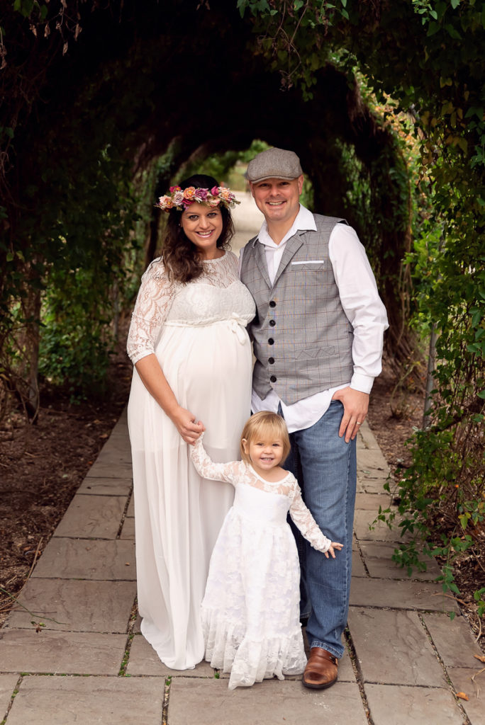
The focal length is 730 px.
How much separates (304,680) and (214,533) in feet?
2.07

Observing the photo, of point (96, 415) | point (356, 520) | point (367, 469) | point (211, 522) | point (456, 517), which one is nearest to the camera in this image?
point (211, 522)

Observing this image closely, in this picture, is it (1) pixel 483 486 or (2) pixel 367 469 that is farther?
(2) pixel 367 469

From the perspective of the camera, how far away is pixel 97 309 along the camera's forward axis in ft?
21.1

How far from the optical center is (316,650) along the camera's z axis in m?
2.71

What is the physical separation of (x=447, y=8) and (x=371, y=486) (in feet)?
9.91

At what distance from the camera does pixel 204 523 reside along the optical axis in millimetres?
2889

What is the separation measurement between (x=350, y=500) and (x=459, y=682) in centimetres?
76

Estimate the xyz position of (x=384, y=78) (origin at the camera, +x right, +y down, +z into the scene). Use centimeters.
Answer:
(64, -127, 328)

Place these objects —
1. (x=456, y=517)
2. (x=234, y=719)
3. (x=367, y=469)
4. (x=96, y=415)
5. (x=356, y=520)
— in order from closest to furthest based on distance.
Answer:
(x=234, y=719) → (x=456, y=517) → (x=356, y=520) → (x=367, y=469) → (x=96, y=415)

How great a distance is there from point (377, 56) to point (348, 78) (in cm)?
134

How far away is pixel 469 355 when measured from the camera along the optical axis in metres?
3.26

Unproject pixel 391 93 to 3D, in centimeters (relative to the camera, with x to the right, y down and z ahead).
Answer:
(70, -126, 340)

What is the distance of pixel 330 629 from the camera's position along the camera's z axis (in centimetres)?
274

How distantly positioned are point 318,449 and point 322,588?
1.75ft

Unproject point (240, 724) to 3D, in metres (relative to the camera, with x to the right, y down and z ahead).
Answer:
(-0.01, 1.20, 2.41)

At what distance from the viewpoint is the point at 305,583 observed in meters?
3.07

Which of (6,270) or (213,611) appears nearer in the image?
(213,611)

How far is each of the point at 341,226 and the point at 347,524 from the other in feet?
3.72

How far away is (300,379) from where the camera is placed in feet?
8.87

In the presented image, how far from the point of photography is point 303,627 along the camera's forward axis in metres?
3.05

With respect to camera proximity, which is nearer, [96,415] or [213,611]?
[213,611]

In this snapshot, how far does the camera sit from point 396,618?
313 cm
